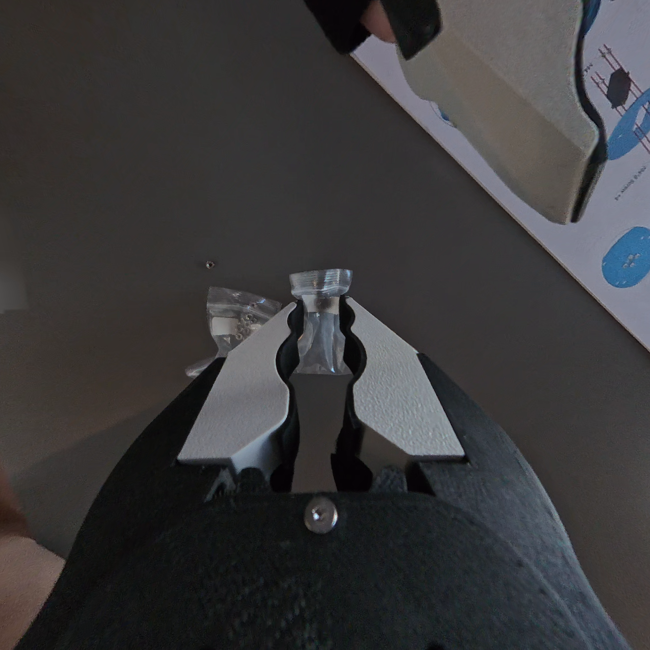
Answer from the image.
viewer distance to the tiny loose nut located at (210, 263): 15.2cm
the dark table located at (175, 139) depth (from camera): 13.6cm
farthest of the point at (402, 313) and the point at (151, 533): The point at (402, 313)
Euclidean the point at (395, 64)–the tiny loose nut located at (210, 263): 13.7cm
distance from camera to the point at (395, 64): 13.4cm
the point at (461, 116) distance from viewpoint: 6.5cm
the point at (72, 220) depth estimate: 14.1cm
